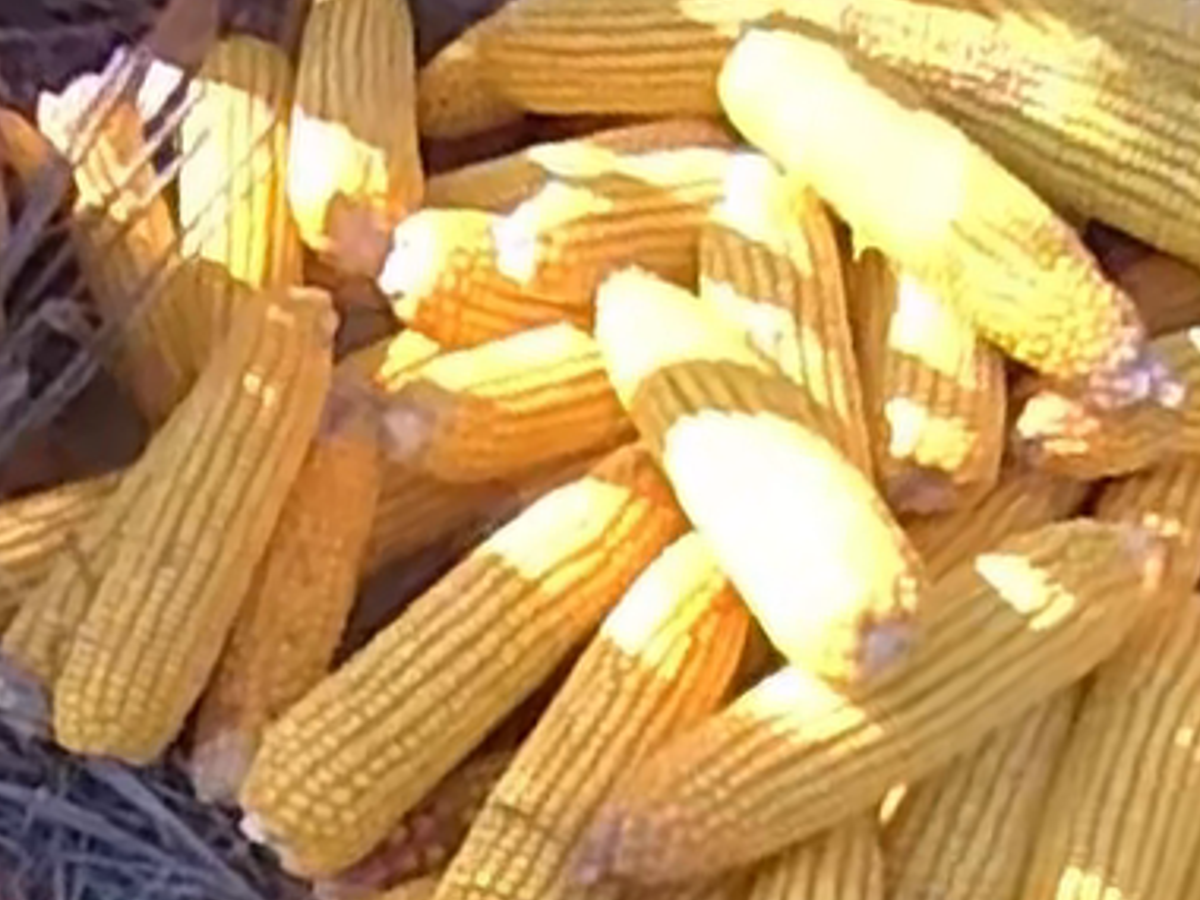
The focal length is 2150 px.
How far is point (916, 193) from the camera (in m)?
0.86
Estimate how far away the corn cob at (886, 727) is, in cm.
79.5
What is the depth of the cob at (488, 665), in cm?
83.9
